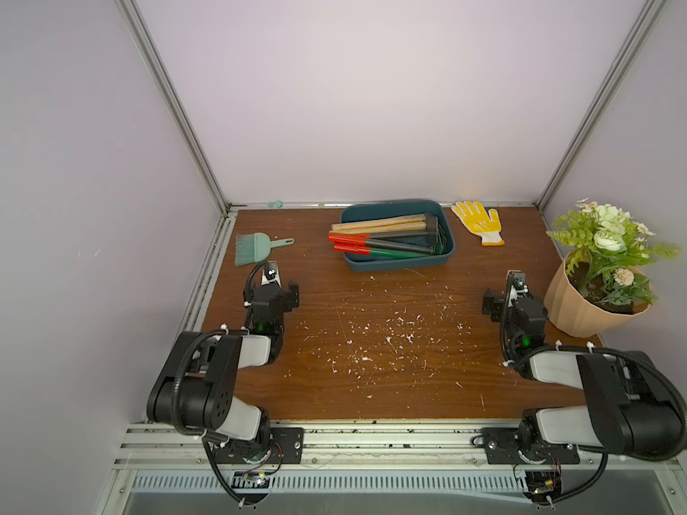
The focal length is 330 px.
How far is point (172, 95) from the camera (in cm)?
91.5
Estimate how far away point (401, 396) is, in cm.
81.8
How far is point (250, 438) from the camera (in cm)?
62.4
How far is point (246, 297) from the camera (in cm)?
85.5
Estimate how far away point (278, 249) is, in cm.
111.7
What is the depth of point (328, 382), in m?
0.85
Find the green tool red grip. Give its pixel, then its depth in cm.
(345, 249), 99.5 cm
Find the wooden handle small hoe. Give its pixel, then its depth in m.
(430, 223), 1.135 m
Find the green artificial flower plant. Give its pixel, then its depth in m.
(608, 257), 0.744 m
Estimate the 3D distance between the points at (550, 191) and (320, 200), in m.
0.83
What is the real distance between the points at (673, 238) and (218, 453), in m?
1.11
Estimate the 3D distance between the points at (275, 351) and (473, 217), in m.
0.83
